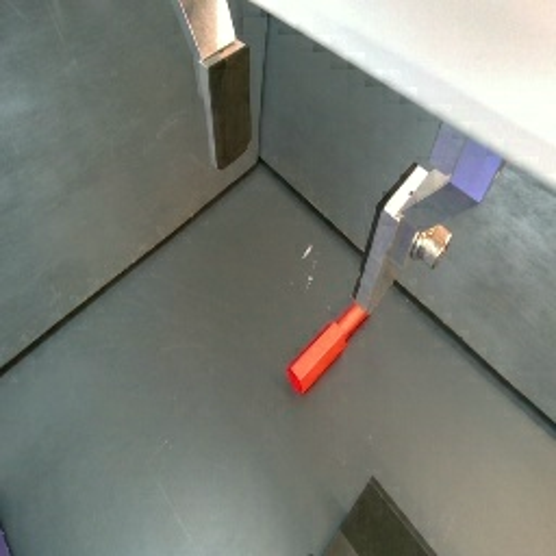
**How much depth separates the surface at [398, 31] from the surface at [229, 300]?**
It's 27.7cm farther away.

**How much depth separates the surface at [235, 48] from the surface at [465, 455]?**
It's 13.2cm farther away.

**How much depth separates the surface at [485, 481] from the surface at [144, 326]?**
It's 6.2cm farther away.

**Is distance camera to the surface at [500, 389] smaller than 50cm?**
Yes.

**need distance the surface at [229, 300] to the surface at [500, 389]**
That's roughly 25.9cm.

